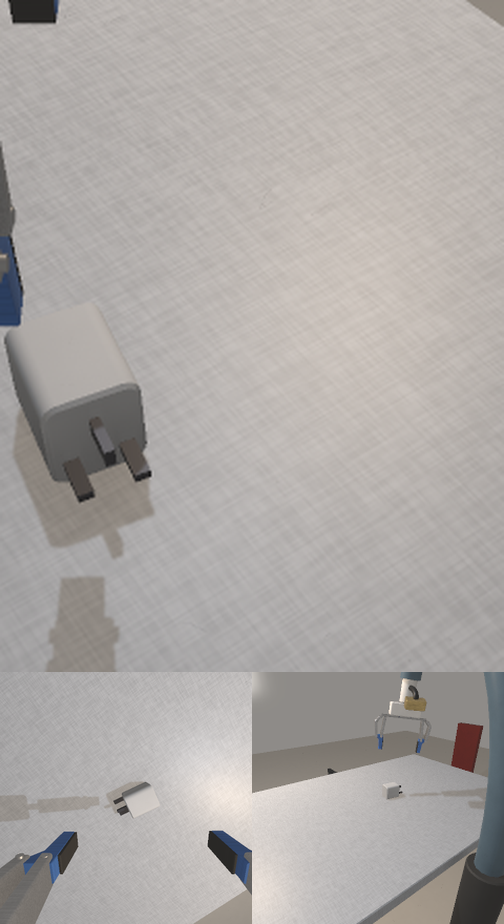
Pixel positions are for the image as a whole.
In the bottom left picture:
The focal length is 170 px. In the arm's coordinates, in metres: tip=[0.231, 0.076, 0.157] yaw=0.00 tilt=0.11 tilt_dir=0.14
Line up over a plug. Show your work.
Plug: pixel (138, 800)
Where the gripper would land: (128, 803)
Gap right in the picture ≈ 0.016 m
Gap up in the picture ≈ 0.004 m
Picture right, in the arm's axes = (cos(yaw), sin(yaw)) = (cos(0.00), sin(0.00)) = (1.000, 0.000)
Picture up, in the arm's axes = (-sin(yaw), cos(yaw)) = (0.000, 1.000)
Move = gap right · picture right + gap up · picture up = 0.016 · (1.000, 0.000) + 0.004 · (0.000, 1.000) = (0.016, 0.004) m
New position = tip + move = (0.231, 0.076) + (0.016, 0.004) = (0.247, 0.080) m
Distance to move = √(0.016² + 0.004²) = 0.016 m
Lined up before moving (within 0.02 m)? 0.016 < 0.02, so yes
